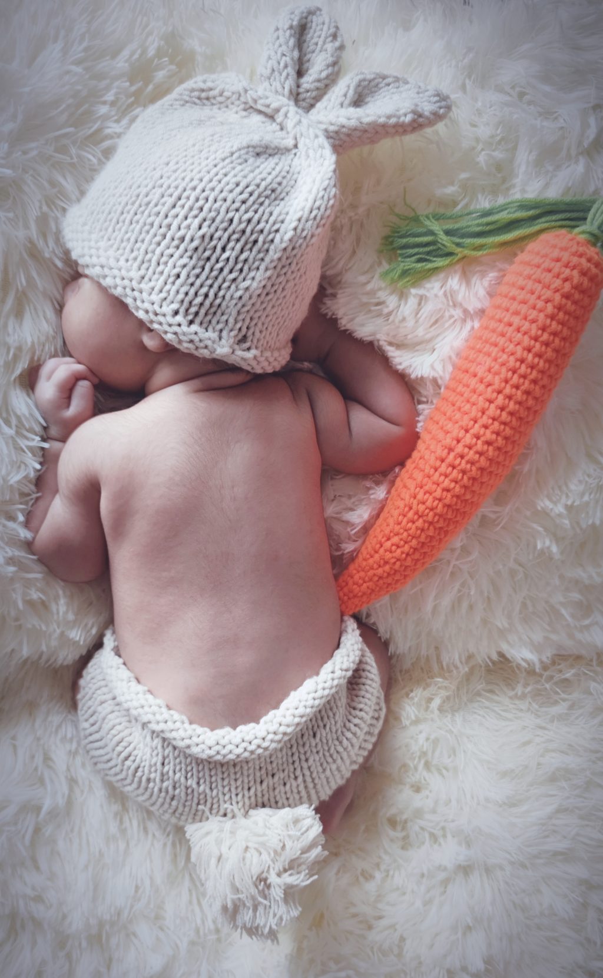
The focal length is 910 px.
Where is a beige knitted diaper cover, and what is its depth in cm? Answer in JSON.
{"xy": [227, 752], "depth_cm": 47.2}
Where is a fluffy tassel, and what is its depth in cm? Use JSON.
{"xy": [258, 865], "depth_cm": 46.0}
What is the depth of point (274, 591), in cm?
48.6
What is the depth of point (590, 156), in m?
0.481
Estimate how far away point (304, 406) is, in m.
0.504
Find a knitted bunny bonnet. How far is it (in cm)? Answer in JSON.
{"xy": [239, 195], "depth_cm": 43.8}
